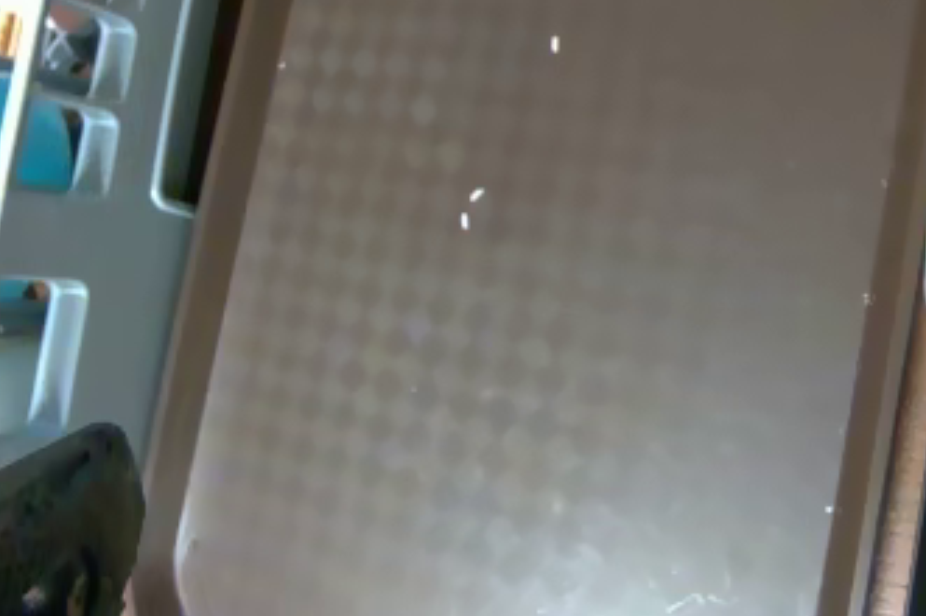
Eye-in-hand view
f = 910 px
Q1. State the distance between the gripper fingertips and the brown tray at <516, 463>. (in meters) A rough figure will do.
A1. Measured from the fingertips, the brown tray at <516, 463> is 0.26 meters away.

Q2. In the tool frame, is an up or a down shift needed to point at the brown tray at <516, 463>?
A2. In the gripper's own frame, the vertical direction toward the brown tray at <516, 463> is down.

